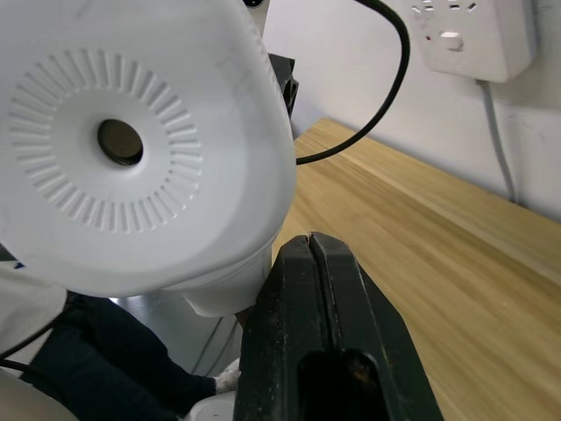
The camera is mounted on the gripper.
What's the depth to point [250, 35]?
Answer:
approximately 5.8 cm
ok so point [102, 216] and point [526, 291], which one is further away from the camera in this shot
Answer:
point [526, 291]
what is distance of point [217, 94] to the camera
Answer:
approximately 5.7 cm
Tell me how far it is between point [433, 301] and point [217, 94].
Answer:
approximately 34.3 cm
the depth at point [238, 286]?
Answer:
approximately 7.8 cm
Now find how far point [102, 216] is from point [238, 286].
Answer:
approximately 3.2 cm
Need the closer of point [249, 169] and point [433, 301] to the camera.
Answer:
point [249, 169]
